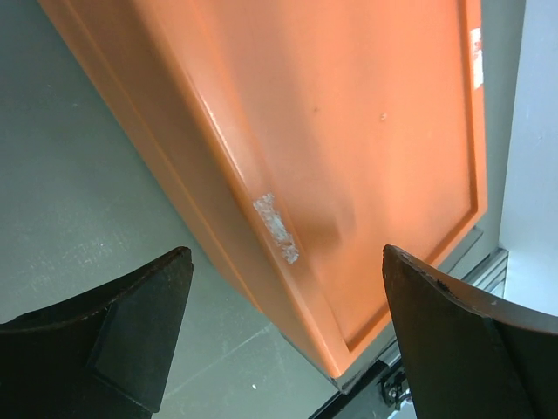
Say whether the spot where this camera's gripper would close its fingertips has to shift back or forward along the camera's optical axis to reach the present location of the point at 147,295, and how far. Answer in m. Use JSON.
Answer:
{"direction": "back", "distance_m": 0.045}

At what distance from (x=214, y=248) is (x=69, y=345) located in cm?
15.1

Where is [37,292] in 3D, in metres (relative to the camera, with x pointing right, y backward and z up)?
(-0.160, -0.219, -0.054)

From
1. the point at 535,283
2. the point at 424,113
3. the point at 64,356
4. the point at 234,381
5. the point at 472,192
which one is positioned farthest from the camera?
the point at 535,283

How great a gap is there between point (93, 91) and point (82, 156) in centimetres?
4.1

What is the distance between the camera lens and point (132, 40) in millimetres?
102

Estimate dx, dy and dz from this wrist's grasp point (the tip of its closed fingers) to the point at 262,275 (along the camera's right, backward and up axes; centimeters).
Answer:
(-1.1, -1.1, -1.2)

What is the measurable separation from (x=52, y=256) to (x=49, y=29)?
0.444ft

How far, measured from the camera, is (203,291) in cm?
29.4

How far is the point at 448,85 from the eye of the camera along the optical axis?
17.7 cm

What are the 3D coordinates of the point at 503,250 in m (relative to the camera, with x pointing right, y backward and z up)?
(0.463, -0.709, -0.084)

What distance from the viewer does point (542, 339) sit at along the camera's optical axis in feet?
0.17

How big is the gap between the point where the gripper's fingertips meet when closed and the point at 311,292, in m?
0.02

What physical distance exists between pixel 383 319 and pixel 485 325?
0.440 ft

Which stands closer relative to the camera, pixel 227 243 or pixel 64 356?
pixel 64 356

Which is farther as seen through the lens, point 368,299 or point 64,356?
point 368,299

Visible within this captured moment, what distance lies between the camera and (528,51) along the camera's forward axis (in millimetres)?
528

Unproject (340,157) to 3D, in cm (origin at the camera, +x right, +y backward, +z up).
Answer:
(2.4, -14.3, 2.2)

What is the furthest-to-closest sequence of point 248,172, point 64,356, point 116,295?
1. point 248,172
2. point 116,295
3. point 64,356

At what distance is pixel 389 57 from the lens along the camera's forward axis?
14.5 centimetres

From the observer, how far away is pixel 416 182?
18.4cm

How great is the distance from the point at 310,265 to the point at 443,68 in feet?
0.39

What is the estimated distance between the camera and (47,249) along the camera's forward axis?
0.707ft

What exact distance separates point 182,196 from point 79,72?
0.317ft

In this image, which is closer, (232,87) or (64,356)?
(64,356)

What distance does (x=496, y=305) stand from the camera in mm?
81

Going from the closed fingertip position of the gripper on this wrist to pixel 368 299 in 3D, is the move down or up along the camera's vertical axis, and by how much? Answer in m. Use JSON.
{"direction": "down", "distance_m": 0.030}
